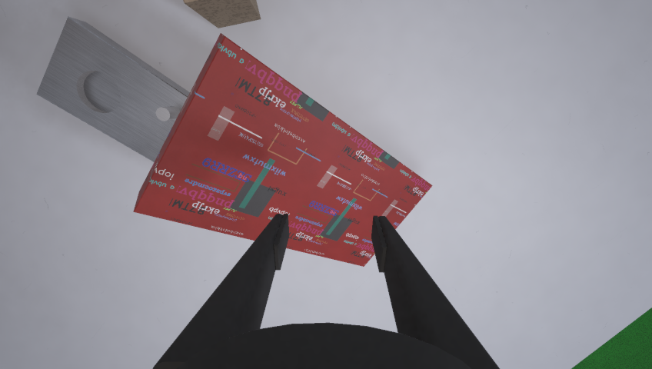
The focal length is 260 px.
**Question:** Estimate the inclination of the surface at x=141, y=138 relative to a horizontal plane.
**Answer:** About 0°

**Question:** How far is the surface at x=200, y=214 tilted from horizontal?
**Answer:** About 23°

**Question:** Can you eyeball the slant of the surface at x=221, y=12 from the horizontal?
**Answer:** About 90°

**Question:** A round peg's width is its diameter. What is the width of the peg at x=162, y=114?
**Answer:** About 0.010 meters

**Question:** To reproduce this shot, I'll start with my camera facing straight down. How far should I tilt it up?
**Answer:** About 20°

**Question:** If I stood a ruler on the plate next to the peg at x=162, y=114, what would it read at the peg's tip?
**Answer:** About 0.019 meters

